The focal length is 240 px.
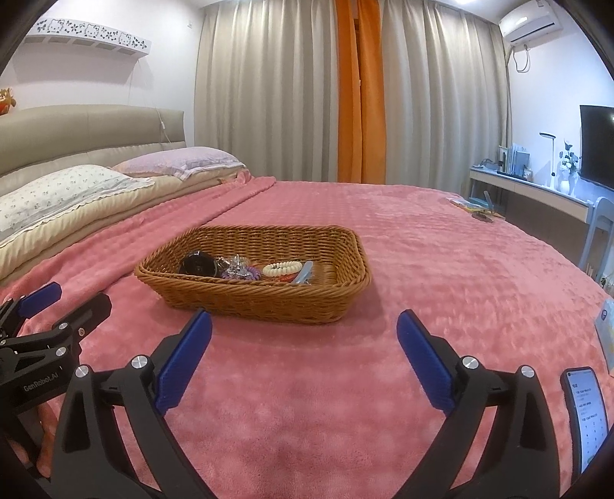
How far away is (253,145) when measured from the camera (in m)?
1.95

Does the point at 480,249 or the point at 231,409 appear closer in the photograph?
the point at 231,409

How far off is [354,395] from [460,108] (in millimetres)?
2407

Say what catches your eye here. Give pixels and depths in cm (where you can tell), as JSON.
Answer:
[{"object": "brown wicker basket", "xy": [269, 299], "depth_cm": 23.2}, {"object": "phone", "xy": [585, 414]}, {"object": "cream bead bracelet", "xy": [282, 267]}, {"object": "card", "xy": [606, 329]}, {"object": "light blue clip", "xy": [303, 271], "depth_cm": 30.2}]

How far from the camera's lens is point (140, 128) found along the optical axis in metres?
1.07

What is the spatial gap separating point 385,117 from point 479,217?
1.46 m

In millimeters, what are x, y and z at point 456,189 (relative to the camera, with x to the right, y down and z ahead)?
(1398, -557, 1832)

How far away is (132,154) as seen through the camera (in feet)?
3.39

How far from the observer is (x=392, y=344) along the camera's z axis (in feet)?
0.71

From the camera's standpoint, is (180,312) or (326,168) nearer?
(180,312)

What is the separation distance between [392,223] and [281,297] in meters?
0.48

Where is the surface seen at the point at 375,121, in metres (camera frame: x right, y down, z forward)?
(0.587, -1.089, 1.735)

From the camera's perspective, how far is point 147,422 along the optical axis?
0.04 meters

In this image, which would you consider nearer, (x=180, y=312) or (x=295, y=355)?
(x=295, y=355)

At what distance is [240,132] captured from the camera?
192.7 centimetres

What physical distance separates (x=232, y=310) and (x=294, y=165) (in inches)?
74.19

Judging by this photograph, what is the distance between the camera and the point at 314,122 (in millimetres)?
1790

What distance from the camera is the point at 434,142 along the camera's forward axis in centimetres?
172.6
